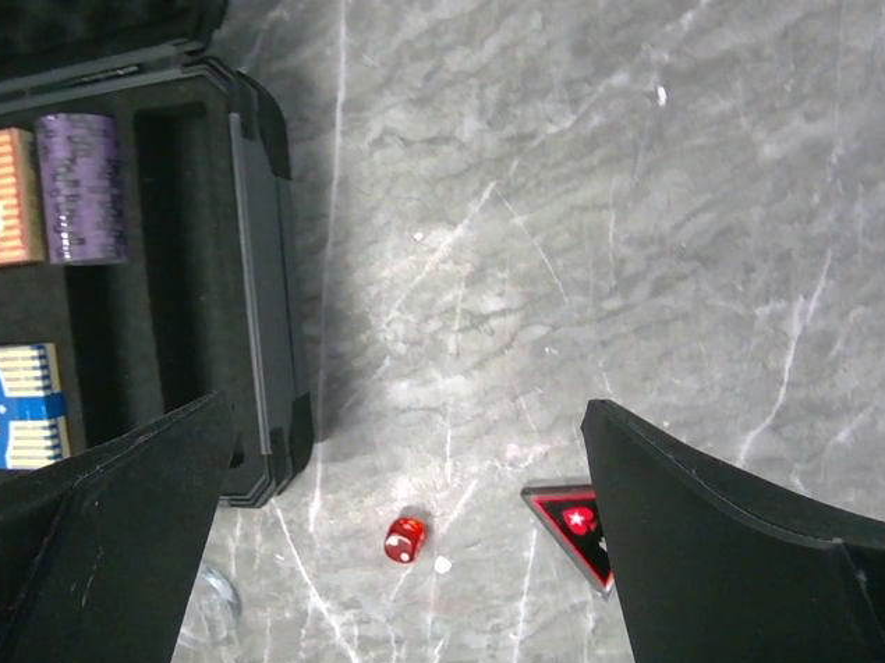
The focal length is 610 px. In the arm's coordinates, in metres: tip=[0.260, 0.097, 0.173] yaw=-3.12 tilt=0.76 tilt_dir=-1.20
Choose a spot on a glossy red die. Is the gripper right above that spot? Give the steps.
Glossy red die: at (407, 529)
Going straight down, the gripper lands at: (520, 319)
Error right in the image ≈ -0.057 m
Error up in the image ≈ -0.118 m
Image right, in the arm's axes = (cos(yaw), sin(yaw)) = (cos(-3.12), sin(-3.12)) = (-1.000, -0.022)
Image up, in the arm's axes = (-sin(yaw), cos(yaw)) = (0.022, -1.000)
Move = error right × image right + error up × image up = -0.057 × (-1.000, -0.022) + (-0.118) × (0.022, -1.000) = (0.054, 0.119) m
Goal = tip + move = (0.260, 0.097) + (0.054, 0.119) = (0.314, 0.216) m
Length of the move = √(0.054² + 0.119²) = 0.131 m
Lined up (within 0.02 m)? 0.131 ≥ 0.02, so no
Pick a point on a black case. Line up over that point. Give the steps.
Black case: at (169, 326)
Going straight down, the gripper lands at: (520, 319)
Error right in the image ≈ -0.164 m
Error up in the image ≈ -0.003 m
Image right, in the arm's axes = (cos(yaw), sin(yaw)) = (cos(-3.12), sin(-3.12)) = (-1.000, -0.022)
Image up, in the arm's axes = (-sin(yaw), cos(yaw)) = (0.022, -1.000)
Move = error right × image right + error up × image up = -0.164 × (-1.000, -0.022) + (-0.003) × (0.022, -1.000) = (0.164, 0.007) m
Goal = tip + move = (0.260, 0.097) + (0.164, 0.007) = (0.424, 0.104) m
Length of the move = √(0.164² + 0.007²) = 0.164 m
Lined up to begin with (within 0.02 m)? 0.164 ≥ 0.02, so no
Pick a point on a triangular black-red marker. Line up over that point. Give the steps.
Triangular black-red marker: at (563, 504)
Going straight down, the gripper lands at: (520, 319)
Error right in the image ≈ 0.026 m
Error up in the image ≈ -0.094 m
Image right, in the arm's axes = (cos(yaw), sin(yaw)) = (cos(-3.12), sin(-3.12)) = (-1.000, -0.022)
Image up, in the arm's axes = (-sin(yaw), cos(yaw)) = (0.022, -1.000)
Move = error right × image right + error up × image up = 0.026 × (-1.000, -0.022) + (-0.094) × (0.022, -1.000) = (-0.028, 0.093) m
Goal = tip + move = (0.260, 0.097) + (-0.028, 0.093) = (0.232, 0.190) m
Length of the move = √((-0.028)² + 0.093²) = 0.097 m
Lined up to begin with (within 0.02 m)? 0.097 ≥ 0.02, so no
